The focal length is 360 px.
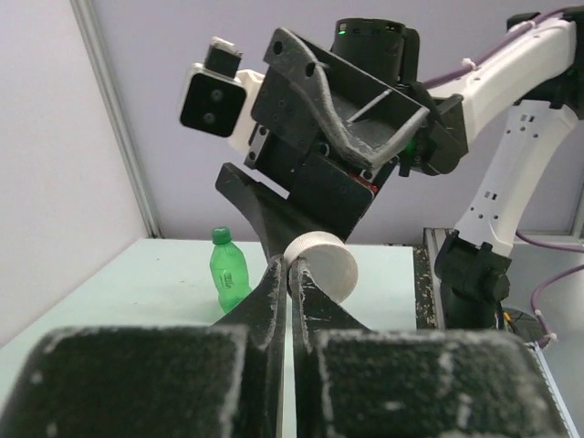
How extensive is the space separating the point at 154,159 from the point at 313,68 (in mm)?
831

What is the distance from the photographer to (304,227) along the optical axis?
0.216 meters

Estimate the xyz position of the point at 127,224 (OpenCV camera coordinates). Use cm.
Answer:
(-44.2, 0.8, 93.5)

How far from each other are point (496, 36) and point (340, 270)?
69.8 centimetres

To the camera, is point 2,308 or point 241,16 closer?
point 2,308

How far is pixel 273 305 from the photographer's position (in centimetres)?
9.5

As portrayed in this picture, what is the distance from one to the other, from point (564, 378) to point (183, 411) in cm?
57.0

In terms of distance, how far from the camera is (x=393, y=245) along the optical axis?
2.844ft

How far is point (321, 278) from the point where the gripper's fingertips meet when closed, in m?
0.022

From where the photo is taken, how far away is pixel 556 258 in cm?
66.5

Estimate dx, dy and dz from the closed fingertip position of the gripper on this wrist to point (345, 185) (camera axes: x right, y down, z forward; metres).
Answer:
(0.033, -0.040, 0.075)

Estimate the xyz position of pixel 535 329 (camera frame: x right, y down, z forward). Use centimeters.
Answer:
(35.3, 15.9, 51.9)

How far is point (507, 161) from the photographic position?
446mm

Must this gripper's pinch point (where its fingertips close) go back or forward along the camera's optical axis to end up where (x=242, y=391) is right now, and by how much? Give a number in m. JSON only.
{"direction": "back", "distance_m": 0.112}

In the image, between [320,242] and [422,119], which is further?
[422,119]

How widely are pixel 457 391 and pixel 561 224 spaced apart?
37.56 inches

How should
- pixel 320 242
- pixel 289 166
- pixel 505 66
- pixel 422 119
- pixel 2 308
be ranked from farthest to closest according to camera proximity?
pixel 2 308 → pixel 505 66 → pixel 289 166 → pixel 422 119 → pixel 320 242

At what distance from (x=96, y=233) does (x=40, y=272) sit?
0.509 ft

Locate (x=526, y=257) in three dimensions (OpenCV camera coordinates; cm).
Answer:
(44.3, 6.9, 67.8)

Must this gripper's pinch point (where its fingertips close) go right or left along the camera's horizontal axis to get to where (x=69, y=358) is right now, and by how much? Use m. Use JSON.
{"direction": "left", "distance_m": 0.019}

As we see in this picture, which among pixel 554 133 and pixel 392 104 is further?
pixel 554 133

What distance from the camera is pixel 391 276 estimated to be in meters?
0.684

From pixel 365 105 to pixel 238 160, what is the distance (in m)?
0.700

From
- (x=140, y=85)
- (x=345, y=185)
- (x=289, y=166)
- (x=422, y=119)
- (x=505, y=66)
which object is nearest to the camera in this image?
(x=422, y=119)

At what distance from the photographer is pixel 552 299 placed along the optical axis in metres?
0.570

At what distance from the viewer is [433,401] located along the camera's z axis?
3.0 centimetres

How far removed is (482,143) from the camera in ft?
2.373
